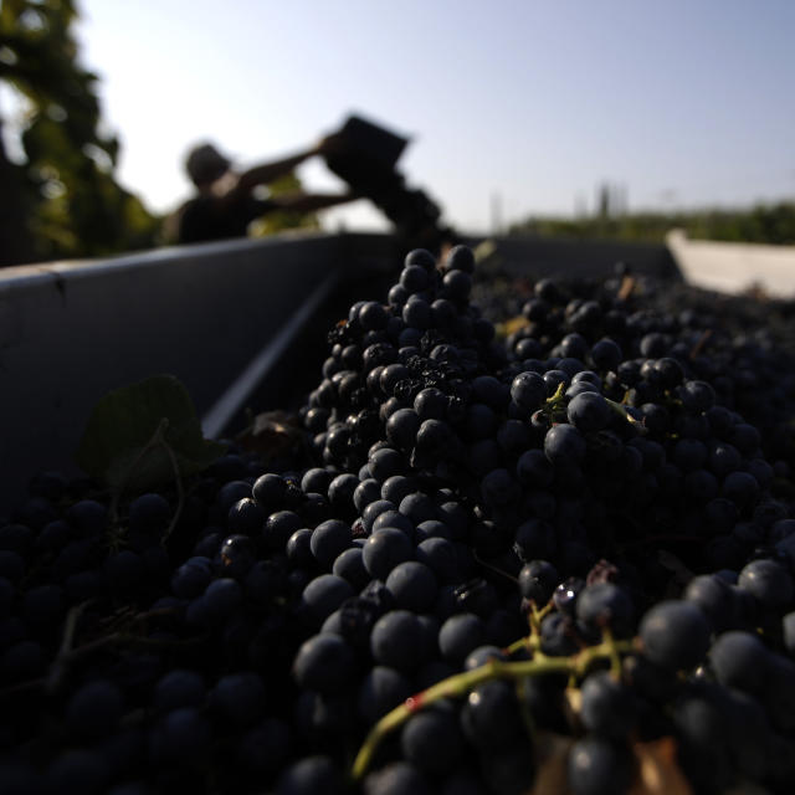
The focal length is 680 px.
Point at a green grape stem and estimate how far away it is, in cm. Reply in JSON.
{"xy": [478, 680], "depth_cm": 12.7}
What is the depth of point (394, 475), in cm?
18.7
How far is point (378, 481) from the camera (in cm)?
18.8
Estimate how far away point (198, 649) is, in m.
0.154
